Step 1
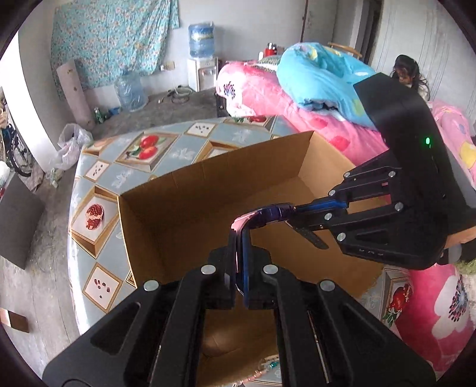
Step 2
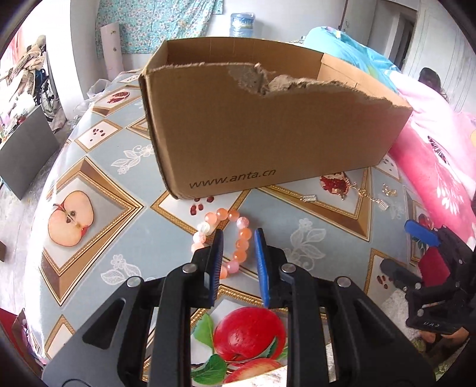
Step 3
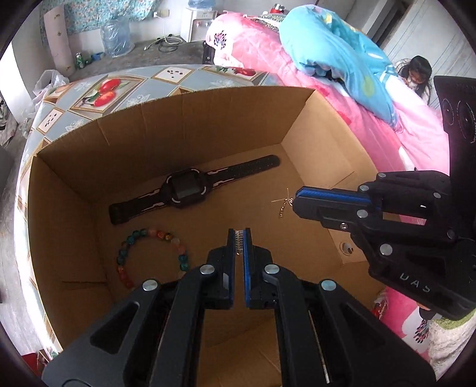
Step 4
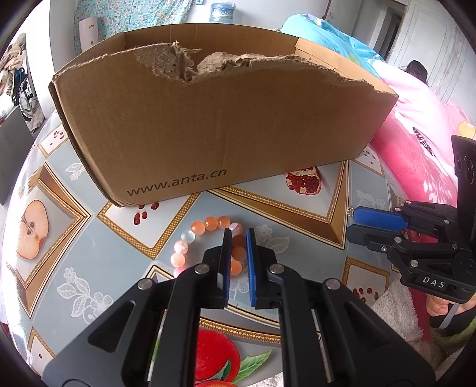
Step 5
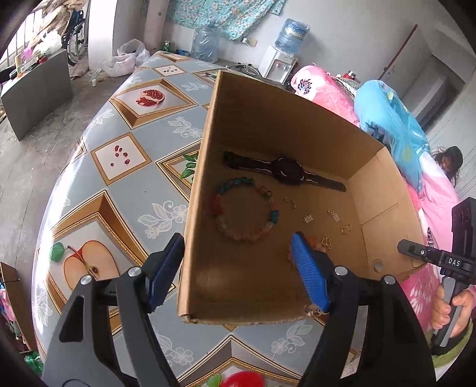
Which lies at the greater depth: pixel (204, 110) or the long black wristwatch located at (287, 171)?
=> pixel (204, 110)
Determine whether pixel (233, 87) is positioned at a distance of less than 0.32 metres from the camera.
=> yep
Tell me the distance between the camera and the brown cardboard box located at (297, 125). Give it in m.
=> 0.232 metres
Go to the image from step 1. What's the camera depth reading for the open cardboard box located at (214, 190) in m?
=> 0.270 metres
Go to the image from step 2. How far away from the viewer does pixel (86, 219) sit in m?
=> 0.131 metres
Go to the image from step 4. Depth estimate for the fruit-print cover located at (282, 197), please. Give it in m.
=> 0.162 metres
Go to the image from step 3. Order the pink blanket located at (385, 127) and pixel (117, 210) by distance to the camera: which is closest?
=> pixel (117, 210)
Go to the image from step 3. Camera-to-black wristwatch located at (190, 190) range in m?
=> 0.201 metres
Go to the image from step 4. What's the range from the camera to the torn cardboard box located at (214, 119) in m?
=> 0.094 metres
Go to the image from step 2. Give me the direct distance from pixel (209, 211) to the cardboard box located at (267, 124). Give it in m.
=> 0.087 metres
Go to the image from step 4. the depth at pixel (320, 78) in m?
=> 0.089 metres
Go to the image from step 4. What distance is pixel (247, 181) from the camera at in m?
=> 0.164 metres
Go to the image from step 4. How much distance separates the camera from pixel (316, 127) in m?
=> 0.132 metres
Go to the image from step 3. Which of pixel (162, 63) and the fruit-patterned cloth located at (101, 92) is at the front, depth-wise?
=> the fruit-patterned cloth located at (101, 92)
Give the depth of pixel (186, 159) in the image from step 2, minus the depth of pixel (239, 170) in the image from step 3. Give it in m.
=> -0.117 metres
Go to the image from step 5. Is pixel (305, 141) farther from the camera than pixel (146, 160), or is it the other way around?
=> pixel (305, 141)
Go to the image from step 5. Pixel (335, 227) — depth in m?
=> 0.252 metres
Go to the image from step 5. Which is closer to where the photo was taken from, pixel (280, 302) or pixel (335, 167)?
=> pixel (280, 302)
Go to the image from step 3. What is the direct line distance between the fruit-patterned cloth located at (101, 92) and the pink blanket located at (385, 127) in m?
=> 0.704 metres
